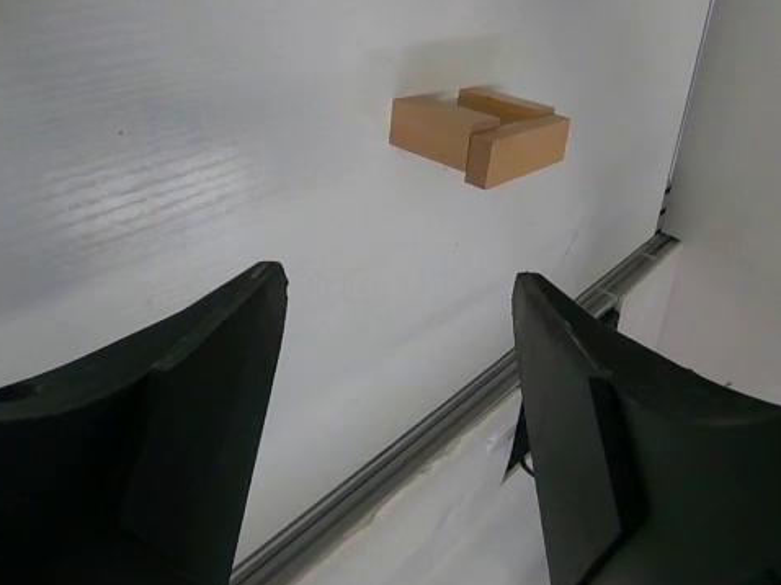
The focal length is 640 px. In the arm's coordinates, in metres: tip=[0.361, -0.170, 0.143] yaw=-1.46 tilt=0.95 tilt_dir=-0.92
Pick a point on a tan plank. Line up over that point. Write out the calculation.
Tan plank: pixel (510, 108)
Spot straight below the gripper: (120, 149)
Gap right in the image ≈ 0.197 m
Gap up in the image ≈ -0.023 m (as if seen from straight overhead; perspective puts the point's pixel above the landing spot)
Image right, in the arm's axes = (cos(yaw), sin(yaw)) = (cos(-1.46), sin(-1.46)) = (0.111, -0.994)
Image up, in the arm's axes = (-sin(yaw), cos(yaw)) = (0.994, 0.111)
Move = gap right × image right + gap up × image up = 0.197 × (0.111, -0.994) + (-0.023) × (0.994, 0.111) = (-0.001, -0.198) m
Target = tip + move = (0.361, -0.170) + (-0.001, -0.198) = (0.360, -0.368) m
Length of the move = √((-0.001)² + (-0.198)²) = 0.198 m
Already lined up (within 0.02 m)? 0.198 ≥ 0.02, so no
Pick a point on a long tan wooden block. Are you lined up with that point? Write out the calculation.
Long tan wooden block: pixel (517, 149)
Spot straight below the gripper: (120, 149)
Gap right in the image ≈ 0.162 m
Gap up in the image ≈ -0.030 m
Image right, in the arm's axes = (cos(yaw), sin(yaw)) = (cos(-1.46), sin(-1.46)) = (0.111, -0.994)
Image up, in the arm's axes = (-sin(yaw), cos(yaw)) = (0.994, 0.111)
Move = gap right × image right + gap up × image up = 0.162 × (0.111, -0.994) + (-0.030) × (0.994, 0.111) = (-0.012, -0.164) m
Target = tip + move = (0.361, -0.170) + (-0.012, -0.164) = (0.349, -0.334) m
Length of the move = √((-0.012)² + (-0.164)²) = 0.164 m
Lined up (within 0.02 m)? 0.164 ≥ 0.02, so no
